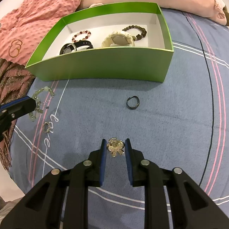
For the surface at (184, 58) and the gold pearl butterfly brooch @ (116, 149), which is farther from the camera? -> The surface at (184, 58) is further.
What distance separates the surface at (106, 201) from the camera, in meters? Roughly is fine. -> I'd estimate 0.13 m.
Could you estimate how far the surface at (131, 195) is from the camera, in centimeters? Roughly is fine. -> The depth is 13 cm.
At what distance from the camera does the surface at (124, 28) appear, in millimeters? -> About 208 mm from the camera.
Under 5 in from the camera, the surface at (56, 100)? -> No
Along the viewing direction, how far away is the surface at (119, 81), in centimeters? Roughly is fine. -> 18 cm from the camera.
